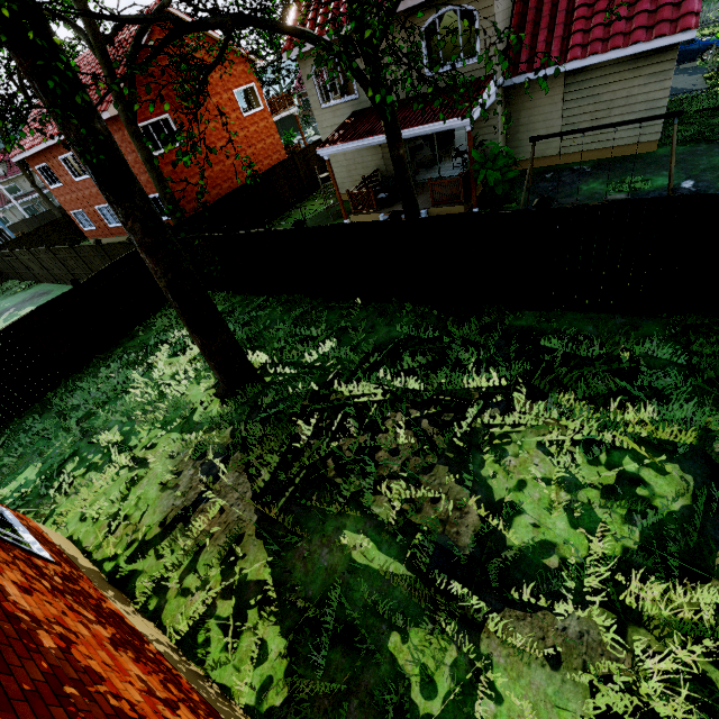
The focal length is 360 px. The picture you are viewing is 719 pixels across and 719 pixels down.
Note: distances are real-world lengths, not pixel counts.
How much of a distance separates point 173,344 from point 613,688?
42.4ft

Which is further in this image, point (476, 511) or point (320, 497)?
point (320, 497)

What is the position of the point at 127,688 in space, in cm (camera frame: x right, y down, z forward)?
(-196, 277, 304)

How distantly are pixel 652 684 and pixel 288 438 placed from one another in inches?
241

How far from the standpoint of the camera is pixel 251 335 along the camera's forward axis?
36.7 ft

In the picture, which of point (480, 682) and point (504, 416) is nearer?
point (480, 682)

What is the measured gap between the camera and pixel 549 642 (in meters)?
4.08

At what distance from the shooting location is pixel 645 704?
3.38 metres

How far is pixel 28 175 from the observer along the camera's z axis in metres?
35.4

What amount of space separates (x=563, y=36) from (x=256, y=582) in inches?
695

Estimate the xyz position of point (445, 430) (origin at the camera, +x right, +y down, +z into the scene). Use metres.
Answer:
(1.57, 1.30, 6.57)

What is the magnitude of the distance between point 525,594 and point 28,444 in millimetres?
12620

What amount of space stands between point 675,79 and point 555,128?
11.5m

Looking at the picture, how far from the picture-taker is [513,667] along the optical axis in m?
4.01

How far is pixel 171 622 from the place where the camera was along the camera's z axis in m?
5.44

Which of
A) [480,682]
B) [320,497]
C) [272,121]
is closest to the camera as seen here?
[480,682]

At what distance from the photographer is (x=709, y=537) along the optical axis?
411cm

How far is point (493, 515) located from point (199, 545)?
496 cm

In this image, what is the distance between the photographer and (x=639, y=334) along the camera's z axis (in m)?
6.89

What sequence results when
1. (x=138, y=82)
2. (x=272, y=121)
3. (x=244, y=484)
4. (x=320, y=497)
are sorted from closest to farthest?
(x=320, y=497)
(x=244, y=484)
(x=138, y=82)
(x=272, y=121)

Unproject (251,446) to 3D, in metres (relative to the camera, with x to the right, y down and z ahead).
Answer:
(-2.25, 1.81, 7.46)

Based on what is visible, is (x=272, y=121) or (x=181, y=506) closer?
(x=181, y=506)

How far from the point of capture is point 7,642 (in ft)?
8.25
